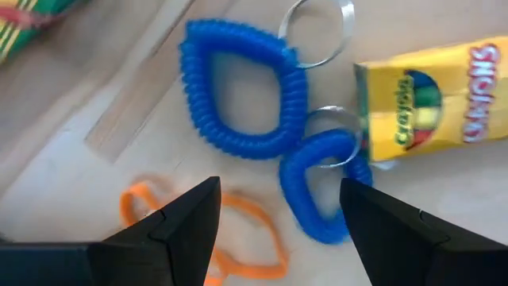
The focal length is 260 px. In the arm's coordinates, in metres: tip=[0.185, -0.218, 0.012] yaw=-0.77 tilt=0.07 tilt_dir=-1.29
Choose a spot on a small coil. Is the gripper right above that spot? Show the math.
Small coil: at (318, 191)
Where the gripper would land: (278, 189)
Gap right in the picture ≈ 0.022 m
Gap up in the picture ≈ -0.010 m
Picture right, in the arm's axes = (cos(yaw), sin(yaw)) = (cos(-0.77), sin(-0.77)) = (0.718, -0.696)
Picture up, in the arm's axes = (-sin(yaw), cos(yaw)) = (0.696, 0.718)
Move = gap right × picture right + gap up × picture up = 0.022 × (0.718, -0.696) + (-0.010) × (0.696, 0.718) = (0.009, -0.022) m
New position = tip + move = (0.185, -0.218) + (0.009, -0.022) = (0.194, -0.240) m
Distance to move = √(0.009² + (-0.022)²) = 0.024 m
Lined up (within 0.02 m)? 0.024 ≥ 0.02, so no
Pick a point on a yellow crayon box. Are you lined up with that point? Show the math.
Yellow crayon box: at (432, 103)
Where the gripper would land: (278, 189)
Gap right in the picture ≈ 0.054 m
Gap up in the picture ≈ 0.037 m
Picture right, in the arm's axes = (cos(yaw), sin(yaw)) = (cos(-0.77), sin(-0.77)) = (0.718, -0.696)
Picture up, in the arm's axes = (-sin(yaw), cos(yaw)) = (0.696, 0.718)
Move = gap right × picture right + gap up × picture up = 0.054 × (0.718, -0.696) + 0.037 × (0.696, 0.718) = (0.065, -0.011) m
New position = tip + move = (0.185, -0.218) + (0.065, -0.011) = (0.250, -0.229) m
Distance to move = √(0.065² + (-0.011)²) = 0.066 m
Lined up (within 0.02 m)? 0.066 ≥ 0.02, so no
